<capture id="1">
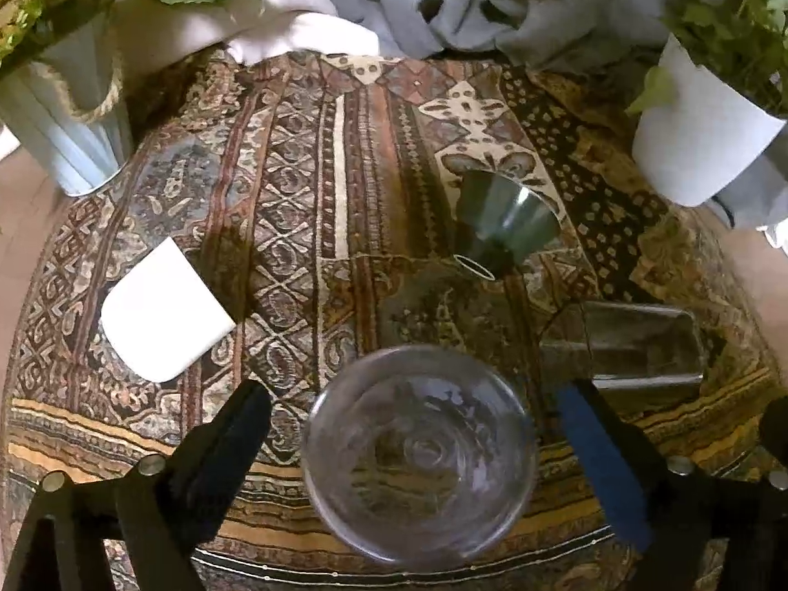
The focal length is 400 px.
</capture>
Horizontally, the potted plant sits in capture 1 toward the right.
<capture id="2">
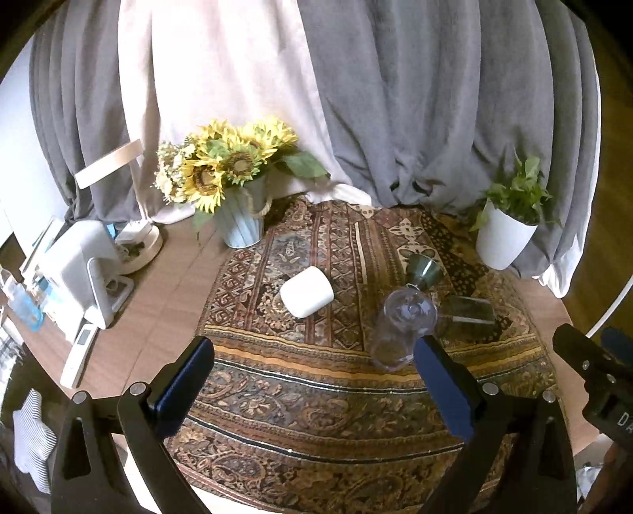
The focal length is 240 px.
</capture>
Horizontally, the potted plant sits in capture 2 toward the left.
